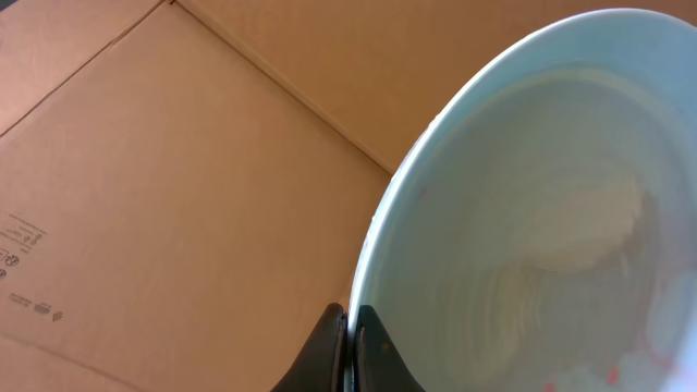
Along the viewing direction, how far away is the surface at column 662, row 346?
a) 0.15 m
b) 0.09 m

a)

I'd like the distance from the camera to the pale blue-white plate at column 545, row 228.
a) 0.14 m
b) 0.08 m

a)

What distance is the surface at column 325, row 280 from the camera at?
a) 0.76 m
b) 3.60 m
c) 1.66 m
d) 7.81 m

a)

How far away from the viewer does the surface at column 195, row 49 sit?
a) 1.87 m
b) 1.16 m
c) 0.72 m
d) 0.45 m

c)

